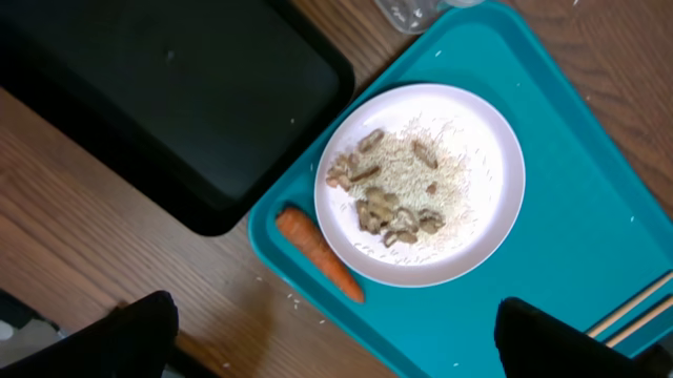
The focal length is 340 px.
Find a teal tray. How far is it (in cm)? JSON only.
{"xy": [585, 252], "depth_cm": 34.7}
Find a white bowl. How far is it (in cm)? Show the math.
Location: (437, 109)
Edges: (315, 185), (524, 185)
Span in pixels = 524 − 315 = 209 px
Actual span ≈ 18.6 cm
Distance from the camera = focal length × actual span ÷ span in pixels = 340 × 18.6 ÷ 209 = 30.3 cm
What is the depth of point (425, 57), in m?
0.287
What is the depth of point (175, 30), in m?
0.274
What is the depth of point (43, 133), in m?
0.293
